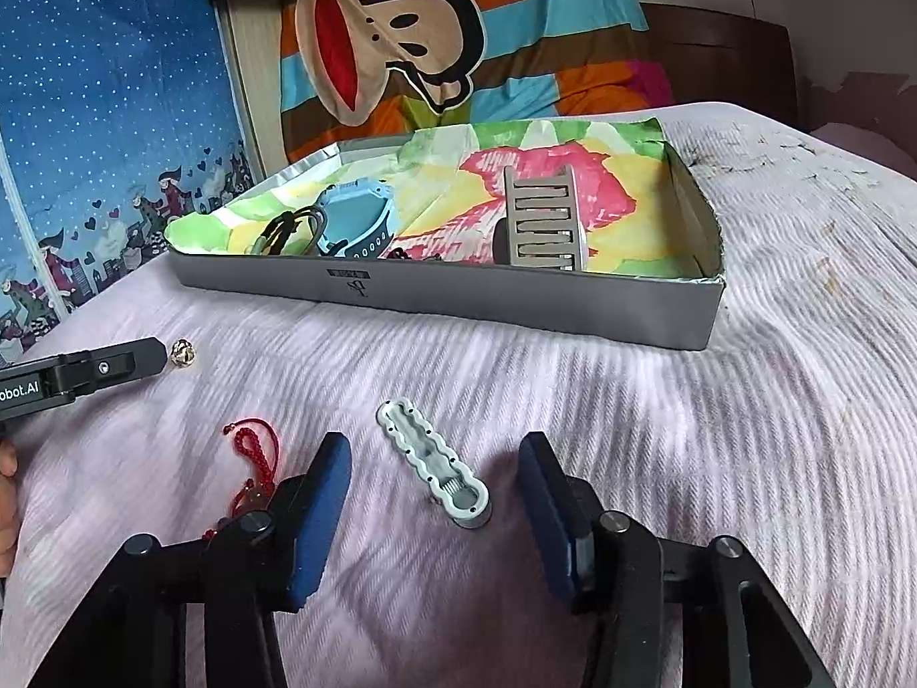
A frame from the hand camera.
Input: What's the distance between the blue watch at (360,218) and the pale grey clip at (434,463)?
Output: Somewhere around 17.0 centimetres.
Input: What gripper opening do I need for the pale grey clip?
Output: About 1.3 centimetres across.
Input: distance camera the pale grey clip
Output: About 12.5 centimetres from the camera.
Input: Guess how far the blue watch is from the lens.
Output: 24.5 centimetres or so.
